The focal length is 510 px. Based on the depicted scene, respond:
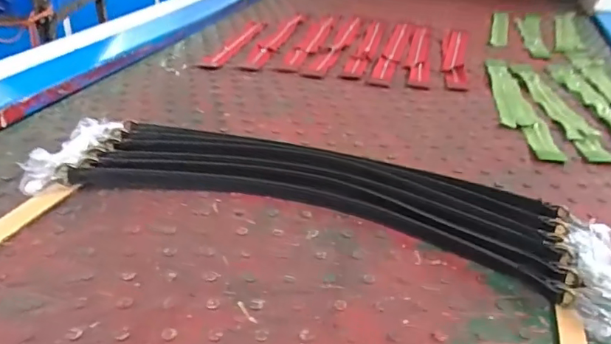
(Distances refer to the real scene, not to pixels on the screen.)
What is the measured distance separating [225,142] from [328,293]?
0.828ft

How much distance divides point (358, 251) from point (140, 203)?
0.684 ft

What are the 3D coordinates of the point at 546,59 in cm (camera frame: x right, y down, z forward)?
(45.4, -21.2, 96.1)

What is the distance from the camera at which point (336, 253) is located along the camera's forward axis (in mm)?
431

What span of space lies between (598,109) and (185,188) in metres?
0.60

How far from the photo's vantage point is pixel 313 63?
2.813 feet

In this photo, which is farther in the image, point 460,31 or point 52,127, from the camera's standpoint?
point 460,31

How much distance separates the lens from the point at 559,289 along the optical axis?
1.238 feet

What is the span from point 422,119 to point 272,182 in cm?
27.1

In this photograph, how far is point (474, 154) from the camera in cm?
60.1

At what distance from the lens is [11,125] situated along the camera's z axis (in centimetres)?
60.9

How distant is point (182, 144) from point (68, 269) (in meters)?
0.20

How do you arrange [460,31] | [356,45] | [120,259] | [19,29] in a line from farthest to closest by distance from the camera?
1. [19,29]
2. [460,31]
3. [356,45]
4. [120,259]

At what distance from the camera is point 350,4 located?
1328mm

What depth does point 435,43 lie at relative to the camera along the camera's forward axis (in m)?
1.00

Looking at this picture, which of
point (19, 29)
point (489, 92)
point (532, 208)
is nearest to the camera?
point (532, 208)

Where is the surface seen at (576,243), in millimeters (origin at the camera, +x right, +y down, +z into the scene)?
(226, 59, 426)

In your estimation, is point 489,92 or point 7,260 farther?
point 489,92

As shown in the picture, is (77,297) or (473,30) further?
(473,30)

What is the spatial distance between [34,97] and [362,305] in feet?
1.70

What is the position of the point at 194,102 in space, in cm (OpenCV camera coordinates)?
(-15.2, -9.4, 69.7)

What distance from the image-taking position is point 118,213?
46.5 cm

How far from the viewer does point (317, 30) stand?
1031 mm
